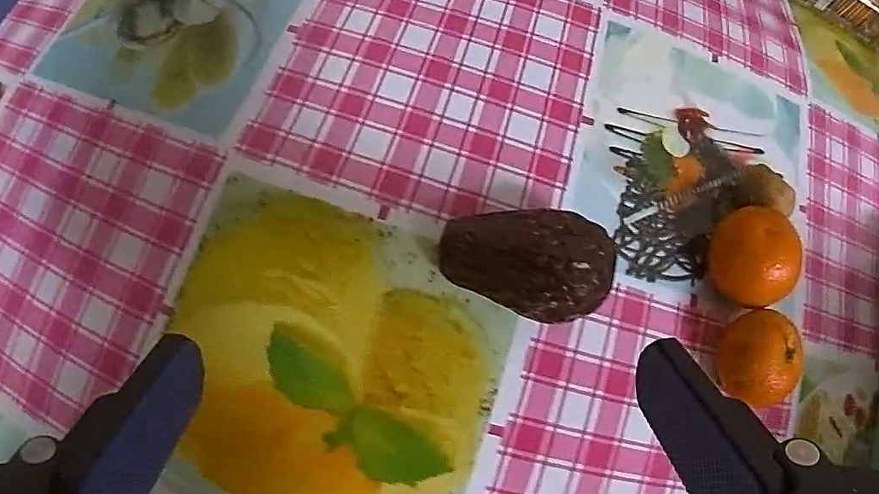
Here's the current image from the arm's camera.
the dark brown fruit at (545, 264) maximum length (mm) ... 55
the dark brown fruit at (545, 264) grasp width (mm) ... 34
